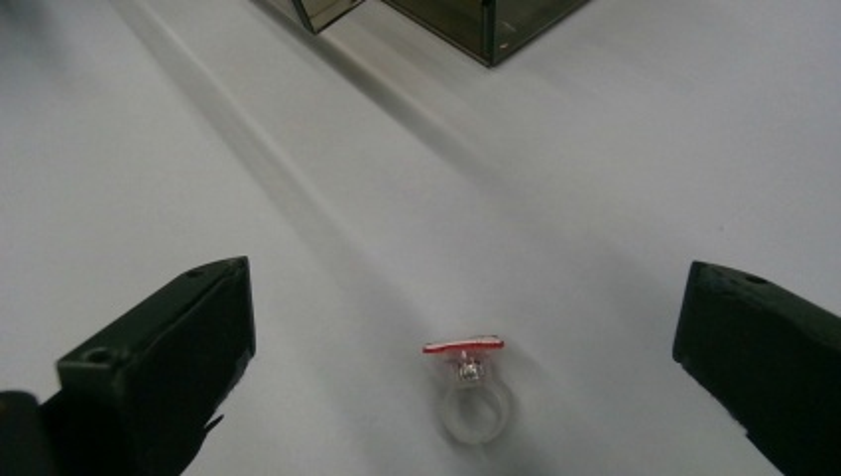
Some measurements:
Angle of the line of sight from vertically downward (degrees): 30
